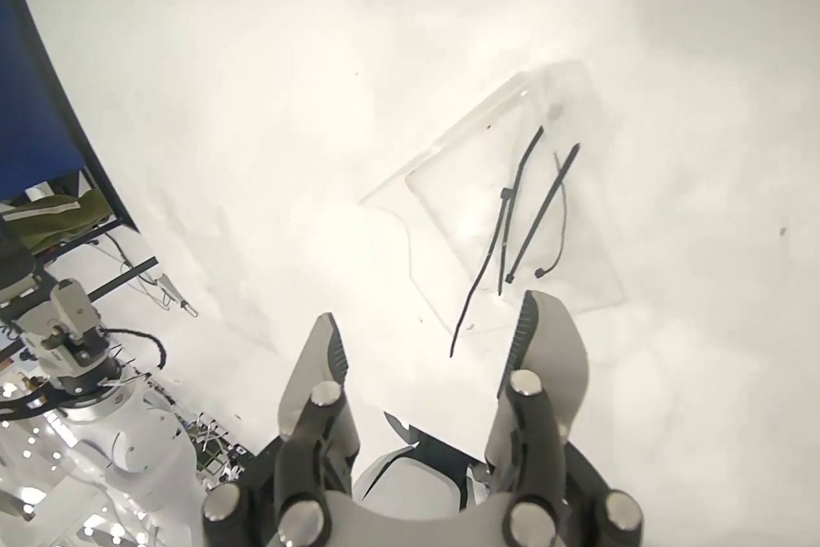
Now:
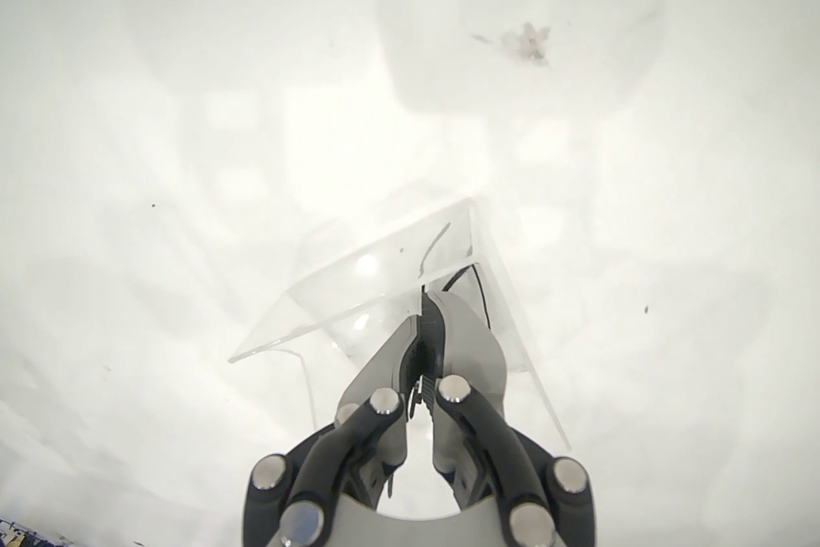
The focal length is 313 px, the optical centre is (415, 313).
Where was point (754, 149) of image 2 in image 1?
out of view
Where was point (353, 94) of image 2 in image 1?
out of view
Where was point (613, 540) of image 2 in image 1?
[675, 516]
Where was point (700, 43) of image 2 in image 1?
out of view
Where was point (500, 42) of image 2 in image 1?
out of view
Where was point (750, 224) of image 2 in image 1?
out of view
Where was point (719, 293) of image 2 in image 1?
out of view
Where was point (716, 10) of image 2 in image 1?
out of view
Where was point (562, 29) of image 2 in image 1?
out of view
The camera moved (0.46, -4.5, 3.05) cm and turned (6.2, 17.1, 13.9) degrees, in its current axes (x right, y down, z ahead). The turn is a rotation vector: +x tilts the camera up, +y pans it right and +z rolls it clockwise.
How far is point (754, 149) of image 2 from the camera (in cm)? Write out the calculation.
In image 1: out of view, so can't triangulate
Depth ~ 8.6 cm
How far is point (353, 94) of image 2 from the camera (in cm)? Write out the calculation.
In image 1: out of view, so can't triangulate
Depth ~ 8.9 cm
